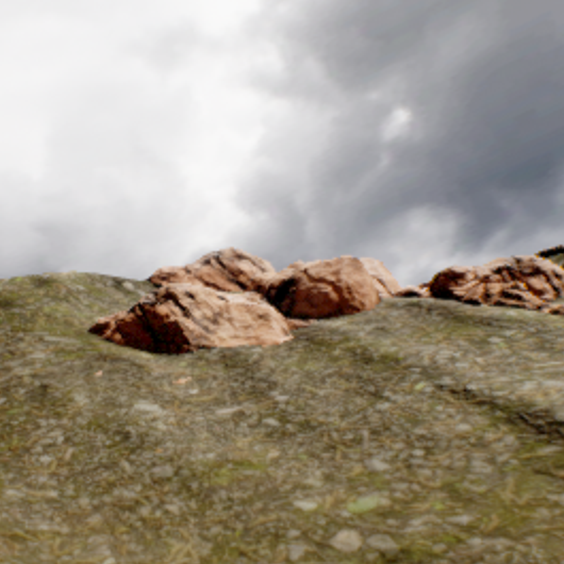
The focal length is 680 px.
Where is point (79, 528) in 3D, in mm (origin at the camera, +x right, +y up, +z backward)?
(-9159, -11143, -29145)

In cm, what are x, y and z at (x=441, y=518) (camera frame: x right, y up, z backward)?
(620, -963, -2824)

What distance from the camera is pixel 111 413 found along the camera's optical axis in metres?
40.5

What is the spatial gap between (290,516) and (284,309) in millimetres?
33318

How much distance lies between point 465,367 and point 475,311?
11.7 m

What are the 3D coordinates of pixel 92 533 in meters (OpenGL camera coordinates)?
(-8.48, -11.18, -28.83)

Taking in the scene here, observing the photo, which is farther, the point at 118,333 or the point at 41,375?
the point at 118,333

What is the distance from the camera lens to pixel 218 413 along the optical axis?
4198cm

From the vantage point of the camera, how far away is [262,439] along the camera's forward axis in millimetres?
37701

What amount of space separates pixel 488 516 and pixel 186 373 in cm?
2628

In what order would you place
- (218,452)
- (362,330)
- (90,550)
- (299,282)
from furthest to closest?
1. (299,282)
2. (362,330)
3. (218,452)
4. (90,550)

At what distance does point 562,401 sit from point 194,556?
19384 millimetres

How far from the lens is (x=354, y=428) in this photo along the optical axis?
37.5 meters

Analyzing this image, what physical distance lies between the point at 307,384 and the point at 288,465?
10536 millimetres

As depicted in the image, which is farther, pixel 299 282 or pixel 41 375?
pixel 299 282

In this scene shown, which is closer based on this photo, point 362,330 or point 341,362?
point 341,362

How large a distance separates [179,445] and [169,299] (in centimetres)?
2482

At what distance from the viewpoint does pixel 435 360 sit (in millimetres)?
44462

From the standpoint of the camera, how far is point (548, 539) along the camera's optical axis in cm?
2580

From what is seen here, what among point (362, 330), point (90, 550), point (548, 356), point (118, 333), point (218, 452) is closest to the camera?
point (90, 550)

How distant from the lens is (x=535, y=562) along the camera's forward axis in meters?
24.6

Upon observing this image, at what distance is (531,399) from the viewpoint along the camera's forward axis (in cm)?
3619

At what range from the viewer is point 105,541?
92.4 feet
